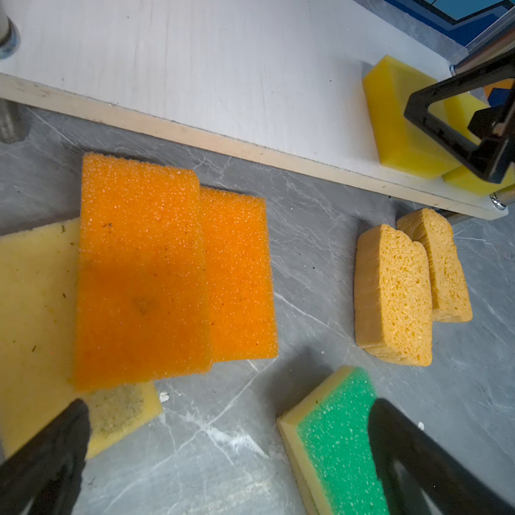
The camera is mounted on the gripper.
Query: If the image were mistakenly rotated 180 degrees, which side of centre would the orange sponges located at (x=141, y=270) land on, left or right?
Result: right
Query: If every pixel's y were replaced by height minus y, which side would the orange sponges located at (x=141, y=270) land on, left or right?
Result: left
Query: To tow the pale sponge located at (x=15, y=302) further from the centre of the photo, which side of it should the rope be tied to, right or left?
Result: left
